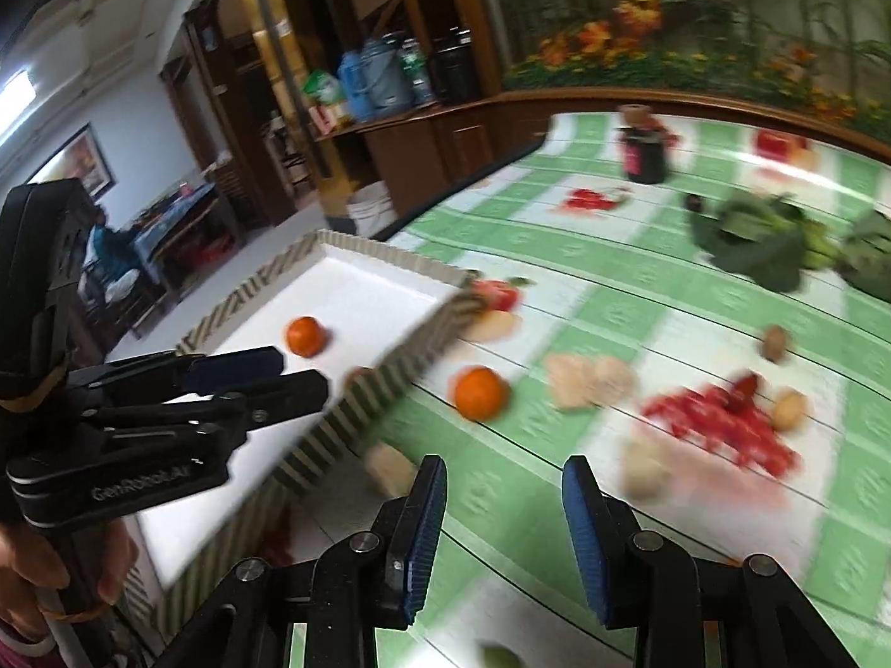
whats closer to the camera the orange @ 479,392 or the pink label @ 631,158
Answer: The orange is closer.
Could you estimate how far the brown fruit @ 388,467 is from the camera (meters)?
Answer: Approximately 0.182 m.
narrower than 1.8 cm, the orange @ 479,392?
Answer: nope
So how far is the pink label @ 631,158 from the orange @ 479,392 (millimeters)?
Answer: I'd say 342 mm.
